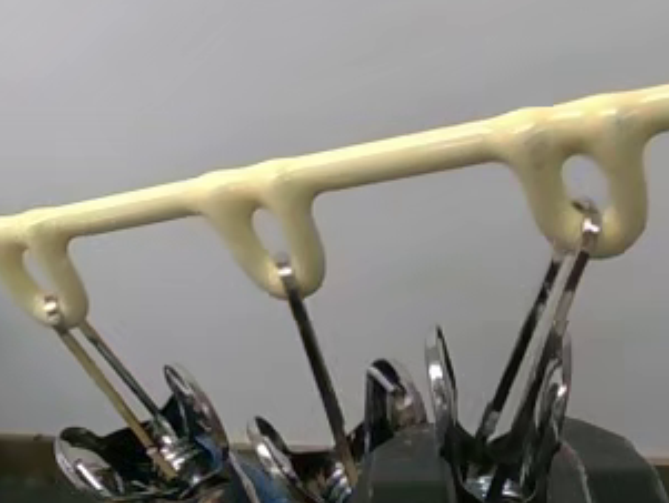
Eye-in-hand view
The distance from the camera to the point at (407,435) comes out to 3.5 in.
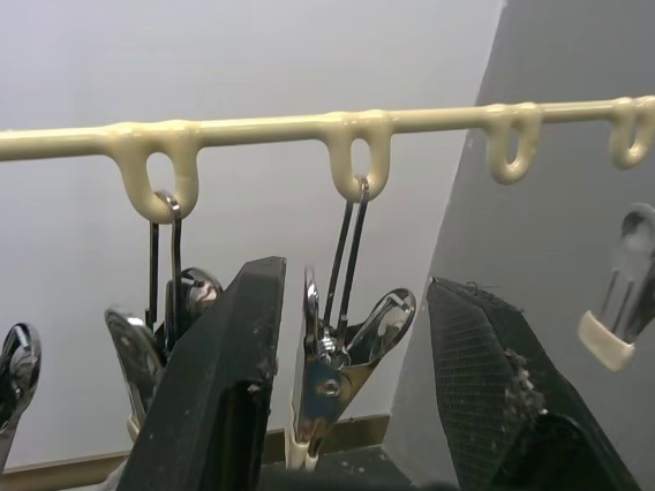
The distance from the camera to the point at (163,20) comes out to 19.9 in.
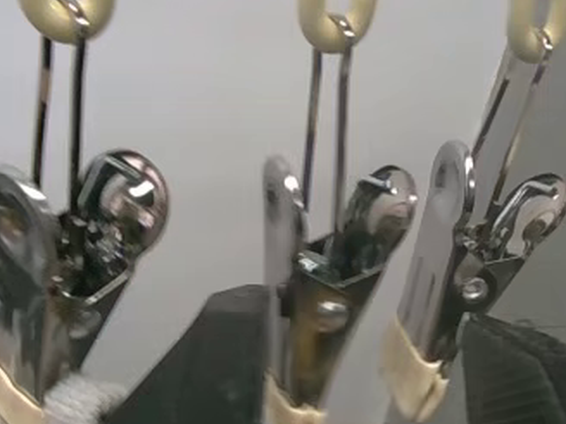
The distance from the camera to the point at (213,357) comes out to 3.0 in.
